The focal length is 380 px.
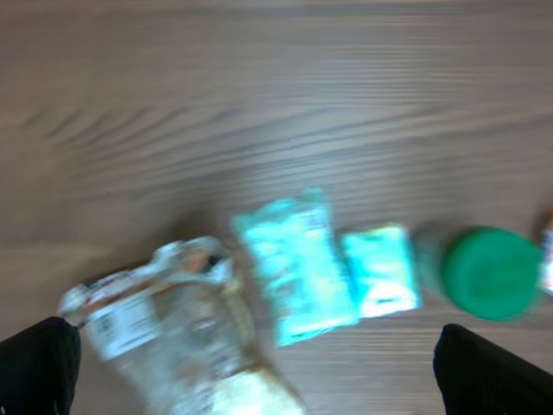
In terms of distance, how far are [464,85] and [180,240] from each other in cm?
29.5

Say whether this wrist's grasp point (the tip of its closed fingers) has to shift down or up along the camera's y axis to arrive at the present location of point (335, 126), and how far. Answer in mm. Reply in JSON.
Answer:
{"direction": "up", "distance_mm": 107}

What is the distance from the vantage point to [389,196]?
34.7 cm

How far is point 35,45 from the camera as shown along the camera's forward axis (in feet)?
1.059

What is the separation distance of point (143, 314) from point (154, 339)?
22mm

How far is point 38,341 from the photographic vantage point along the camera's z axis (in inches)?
3.12

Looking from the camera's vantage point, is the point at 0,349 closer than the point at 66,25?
Yes

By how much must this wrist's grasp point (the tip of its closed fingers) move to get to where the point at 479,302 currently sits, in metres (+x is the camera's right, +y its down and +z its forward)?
(0.148, 0.033, 0.173)

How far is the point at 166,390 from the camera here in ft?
0.970

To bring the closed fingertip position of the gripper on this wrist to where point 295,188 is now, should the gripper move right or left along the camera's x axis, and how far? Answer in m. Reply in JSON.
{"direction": "right", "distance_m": 0.023}

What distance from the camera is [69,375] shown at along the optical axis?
3.66 inches

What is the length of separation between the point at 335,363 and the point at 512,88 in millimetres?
301

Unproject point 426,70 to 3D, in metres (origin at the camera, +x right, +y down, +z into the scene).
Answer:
(0.136, -0.124, 0.348)

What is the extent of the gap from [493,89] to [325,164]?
0.170 m

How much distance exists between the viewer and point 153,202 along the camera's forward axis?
13.10 inches

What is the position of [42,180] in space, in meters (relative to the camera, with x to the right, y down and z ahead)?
(-0.212, -0.024, 0.325)

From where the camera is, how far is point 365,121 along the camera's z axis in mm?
345

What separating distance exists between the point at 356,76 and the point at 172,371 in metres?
0.300

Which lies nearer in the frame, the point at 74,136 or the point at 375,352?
the point at 74,136

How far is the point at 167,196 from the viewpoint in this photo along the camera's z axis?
33.3 centimetres

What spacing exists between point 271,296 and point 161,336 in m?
0.096

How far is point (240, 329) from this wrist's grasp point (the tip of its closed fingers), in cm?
23.2

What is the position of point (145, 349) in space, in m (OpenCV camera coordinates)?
(-0.105, 0.114, 0.292)

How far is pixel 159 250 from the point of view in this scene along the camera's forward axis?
12.33 inches

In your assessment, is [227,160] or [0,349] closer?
[0,349]
